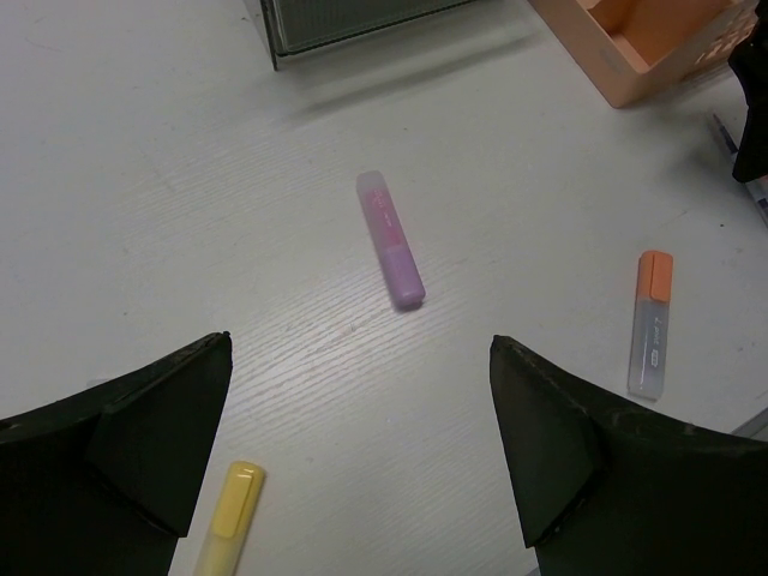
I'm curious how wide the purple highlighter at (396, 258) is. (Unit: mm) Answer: 23
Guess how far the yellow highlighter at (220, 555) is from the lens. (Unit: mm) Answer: 291
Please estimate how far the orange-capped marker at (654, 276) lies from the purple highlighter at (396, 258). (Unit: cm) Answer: 20.1
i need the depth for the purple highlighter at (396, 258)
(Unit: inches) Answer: 14.1
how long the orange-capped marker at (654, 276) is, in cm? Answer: 11.6
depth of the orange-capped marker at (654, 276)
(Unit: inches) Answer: 14.3
